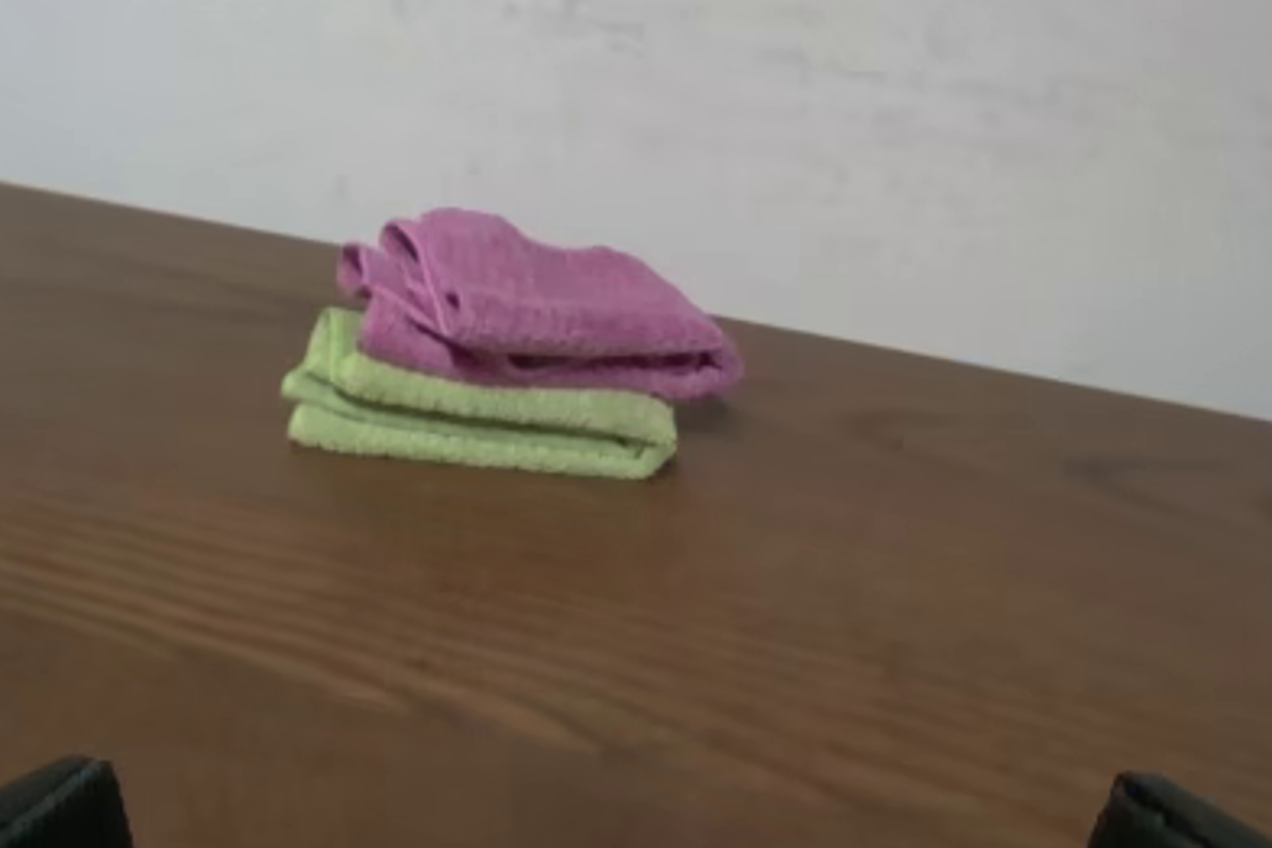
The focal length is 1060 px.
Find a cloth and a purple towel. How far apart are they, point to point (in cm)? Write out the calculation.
Cloth: pixel (386, 412), depth ≈ 43.7 cm
Purple towel: pixel (503, 312), depth ≈ 41.9 cm
Offset across the image ≈ 6.4 cm
Depth offset = 43.7 - 41.9 = 1.8 cm
Distance = √(offset across the image² + depth offset²) = √(6.4² + 1.8²) = 6.6 cm
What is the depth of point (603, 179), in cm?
63.1
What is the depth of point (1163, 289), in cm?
60.0
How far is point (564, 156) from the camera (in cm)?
62.9
